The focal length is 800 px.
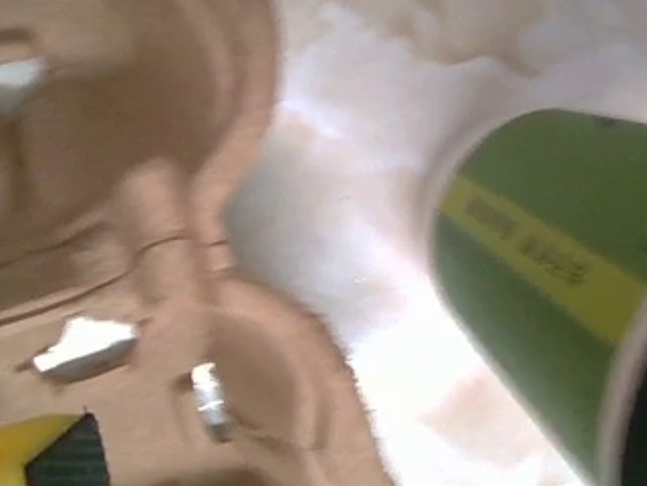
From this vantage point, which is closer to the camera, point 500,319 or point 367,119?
point 500,319

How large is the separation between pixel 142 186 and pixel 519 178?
0.259ft

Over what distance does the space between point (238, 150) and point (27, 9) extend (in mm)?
57

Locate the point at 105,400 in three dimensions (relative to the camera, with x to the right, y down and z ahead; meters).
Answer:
(-0.051, 0.037, 0.198)

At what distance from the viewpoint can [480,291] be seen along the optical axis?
174 millimetres

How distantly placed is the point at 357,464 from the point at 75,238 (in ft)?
0.246

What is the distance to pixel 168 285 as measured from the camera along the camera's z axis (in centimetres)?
16.0

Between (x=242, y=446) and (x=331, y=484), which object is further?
(x=242, y=446)

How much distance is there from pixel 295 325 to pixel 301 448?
3.1 cm

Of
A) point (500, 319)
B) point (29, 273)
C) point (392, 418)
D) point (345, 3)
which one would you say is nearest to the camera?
point (29, 273)

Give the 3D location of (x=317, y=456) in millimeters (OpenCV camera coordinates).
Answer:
(-1, 45, 175)

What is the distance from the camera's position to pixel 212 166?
0.145 m

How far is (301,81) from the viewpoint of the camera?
0.622 feet

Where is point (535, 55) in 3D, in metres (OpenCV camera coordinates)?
(0.057, -0.051, 0.208)

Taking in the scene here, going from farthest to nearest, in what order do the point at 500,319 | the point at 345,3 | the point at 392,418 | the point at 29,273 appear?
the point at 392,418, the point at 345,3, the point at 500,319, the point at 29,273

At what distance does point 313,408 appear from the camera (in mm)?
170

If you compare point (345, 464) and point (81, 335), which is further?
point (81, 335)

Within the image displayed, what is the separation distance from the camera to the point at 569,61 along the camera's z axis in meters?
0.212

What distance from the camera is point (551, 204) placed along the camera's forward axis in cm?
15.5

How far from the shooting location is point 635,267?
126 millimetres

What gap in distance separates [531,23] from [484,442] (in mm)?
128

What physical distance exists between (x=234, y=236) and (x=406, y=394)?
0.072 meters

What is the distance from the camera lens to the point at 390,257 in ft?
0.704
